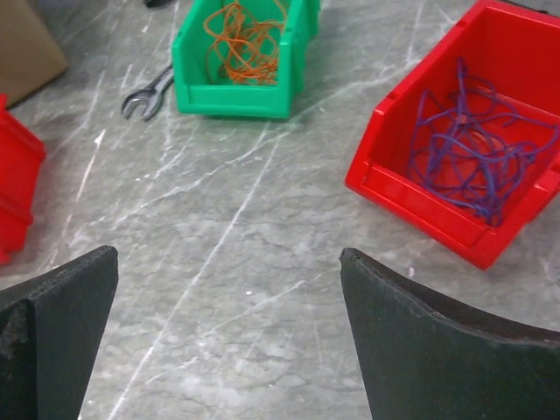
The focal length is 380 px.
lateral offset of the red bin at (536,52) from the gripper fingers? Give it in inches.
For the red bin at (536,52): 9.3 inches right.
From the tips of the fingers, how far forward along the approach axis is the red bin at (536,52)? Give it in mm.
It's 202 millimeters.
